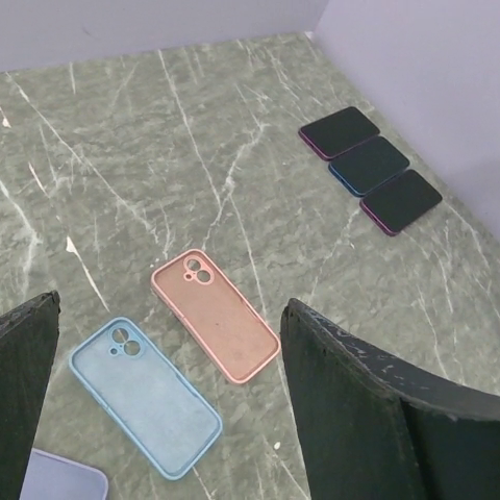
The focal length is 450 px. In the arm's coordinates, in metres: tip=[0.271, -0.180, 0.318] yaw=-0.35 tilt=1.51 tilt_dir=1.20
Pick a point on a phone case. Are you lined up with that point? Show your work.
Phone case: at (213, 309)
Going straight down, the gripper lands at: (88, 466)
Error right in the picture ≈ 0.114 m
Error up in the picture ≈ 0.165 m
Picture right, in the arm's axes = (cos(yaw), sin(yaw)) = (cos(-0.35), sin(-0.35)) = (0.939, -0.343)
Picture up, in the arm's axes = (-sin(yaw), cos(yaw)) = (0.343, 0.939)
Move = error right × picture right + error up × picture up = 0.114 × (0.939, -0.343) + 0.165 × (0.343, 0.939) = (0.164, 0.116) m
Goal = tip + move = (0.271, -0.180) + (0.164, 0.116) = (0.435, -0.064) m
Length of the move = √(0.164² + 0.116²) = 0.201 m
Lined up (within 0.02 m)? 0.201 ≥ 0.02, so no
